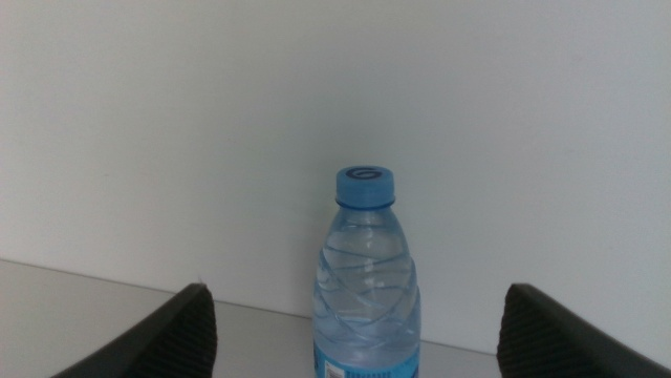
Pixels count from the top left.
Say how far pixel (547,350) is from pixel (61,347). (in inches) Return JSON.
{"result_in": 14.9}
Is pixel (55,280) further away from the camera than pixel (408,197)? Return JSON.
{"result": true}
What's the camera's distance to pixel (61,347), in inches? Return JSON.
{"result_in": 14.3}
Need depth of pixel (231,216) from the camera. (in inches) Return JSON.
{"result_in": 15.2}
